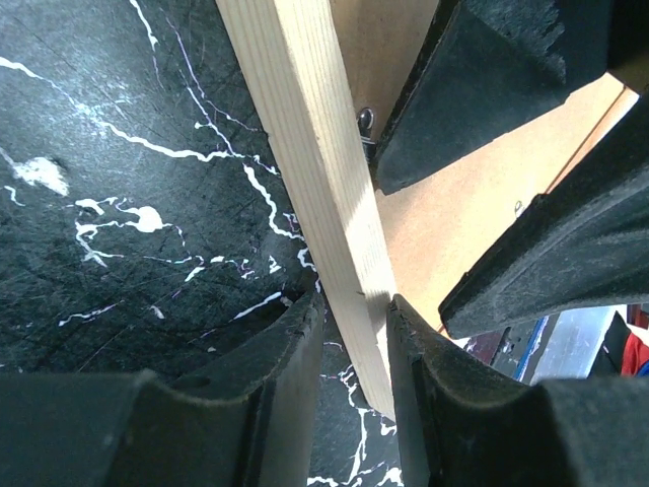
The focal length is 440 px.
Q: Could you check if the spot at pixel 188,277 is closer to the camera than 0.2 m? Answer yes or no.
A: Yes.
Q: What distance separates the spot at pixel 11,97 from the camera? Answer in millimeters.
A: About 79 mm.
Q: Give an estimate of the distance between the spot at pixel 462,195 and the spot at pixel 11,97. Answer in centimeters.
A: About 15.8 cm.
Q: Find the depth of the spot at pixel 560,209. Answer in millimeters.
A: About 73 mm.
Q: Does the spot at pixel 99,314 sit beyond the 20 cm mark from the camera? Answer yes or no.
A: No.
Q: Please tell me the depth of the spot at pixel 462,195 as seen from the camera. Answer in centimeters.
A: About 18.8 cm.
